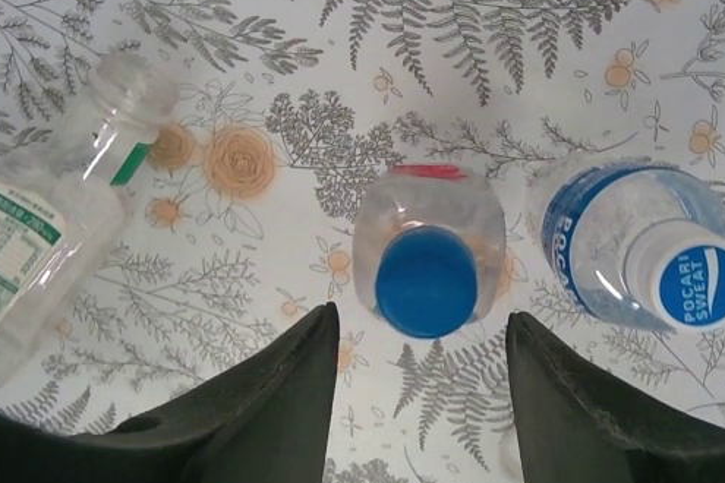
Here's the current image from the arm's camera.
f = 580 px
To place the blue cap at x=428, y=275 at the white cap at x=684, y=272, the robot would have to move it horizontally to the right in the image.
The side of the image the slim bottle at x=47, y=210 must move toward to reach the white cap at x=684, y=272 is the right.
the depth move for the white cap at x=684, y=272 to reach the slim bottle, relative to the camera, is farther
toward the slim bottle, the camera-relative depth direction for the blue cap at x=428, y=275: farther
